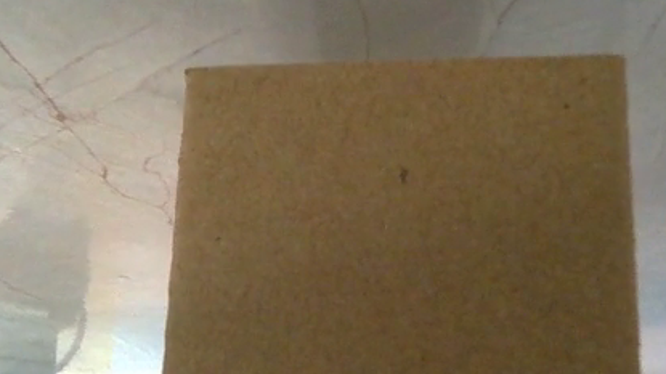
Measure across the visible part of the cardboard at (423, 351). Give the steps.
Physical size ≈ 4.4 cm
Opposite edges: (166, 351), (637, 351)
Size in the image = 637 - 166 = 471 px
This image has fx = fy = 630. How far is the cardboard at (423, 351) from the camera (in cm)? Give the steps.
Depth = focal length × physical size / size in the image = 630 × 4.4 / 471 = 5.9 cm
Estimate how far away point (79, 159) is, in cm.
11.8
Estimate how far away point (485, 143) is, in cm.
6.1
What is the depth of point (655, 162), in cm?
14.6
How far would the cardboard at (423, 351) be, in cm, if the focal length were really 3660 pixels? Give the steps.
Depth = focal length × physical size / size in the image = 3660 × 4.4 / 471 = 34.2 cm
